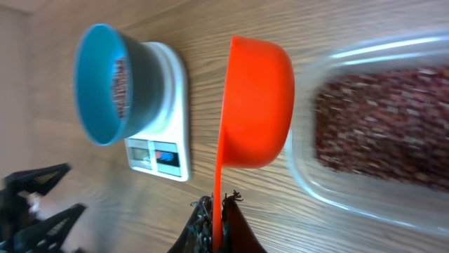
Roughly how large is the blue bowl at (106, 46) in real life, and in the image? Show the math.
Actual span: about 13.5 cm
Edge pixels: (118, 31), (118, 140)
Span in pixels = 140 - 31 = 109 px
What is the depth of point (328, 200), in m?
0.238
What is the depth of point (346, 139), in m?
0.196
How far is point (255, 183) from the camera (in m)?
0.291
